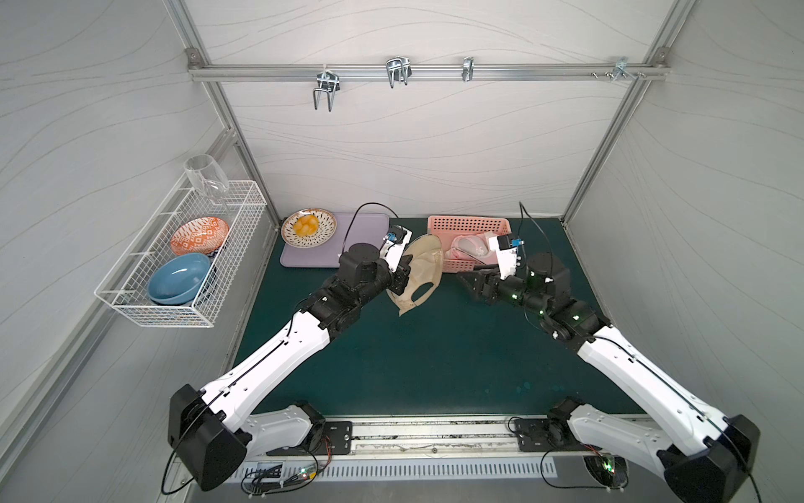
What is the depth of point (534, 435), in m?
0.751
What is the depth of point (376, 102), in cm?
91.2
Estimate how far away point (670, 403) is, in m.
0.426
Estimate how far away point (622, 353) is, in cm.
47.9
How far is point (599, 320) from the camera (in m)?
0.522
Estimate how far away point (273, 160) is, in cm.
104.3
